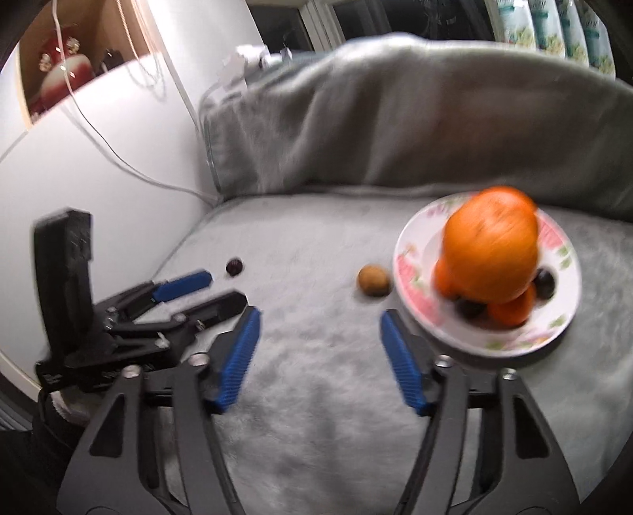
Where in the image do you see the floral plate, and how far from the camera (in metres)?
(412,253), 0.208 metres

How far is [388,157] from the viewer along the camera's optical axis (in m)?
0.294

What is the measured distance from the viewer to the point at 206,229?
434 millimetres

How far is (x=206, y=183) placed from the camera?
47.6 cm

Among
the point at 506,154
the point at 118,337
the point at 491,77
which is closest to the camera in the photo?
the point at 118,337

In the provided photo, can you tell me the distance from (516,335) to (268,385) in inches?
7.81

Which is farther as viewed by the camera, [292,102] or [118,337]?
[292,102]

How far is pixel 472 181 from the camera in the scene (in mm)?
259

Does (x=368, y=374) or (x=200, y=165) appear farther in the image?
(x=200, y=165)

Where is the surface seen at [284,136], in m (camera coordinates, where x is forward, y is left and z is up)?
(0.334, 0.050, 0.170)

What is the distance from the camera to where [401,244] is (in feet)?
0.693

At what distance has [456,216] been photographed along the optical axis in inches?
5.41

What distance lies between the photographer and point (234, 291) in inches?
6.08

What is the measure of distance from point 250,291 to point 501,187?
338mm

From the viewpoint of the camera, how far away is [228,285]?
29.5cm

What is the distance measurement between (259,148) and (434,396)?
0.407 metres

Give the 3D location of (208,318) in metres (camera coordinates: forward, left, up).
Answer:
(0.133, 0.067, -0.042)

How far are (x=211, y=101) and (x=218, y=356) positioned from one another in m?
0.545
